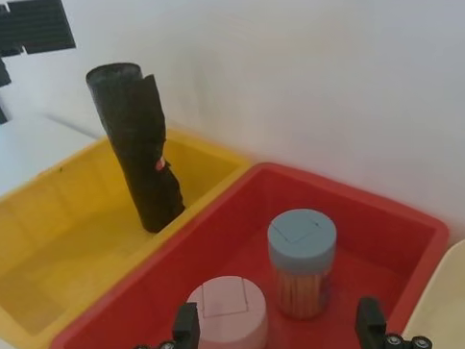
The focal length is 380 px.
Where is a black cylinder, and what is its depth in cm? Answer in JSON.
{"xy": [126, 98], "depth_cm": 29.8}
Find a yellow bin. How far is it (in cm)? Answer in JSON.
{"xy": [38, 253], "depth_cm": 39.6}
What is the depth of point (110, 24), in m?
0.410
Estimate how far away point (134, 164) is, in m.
0.346
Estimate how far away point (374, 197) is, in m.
0.324
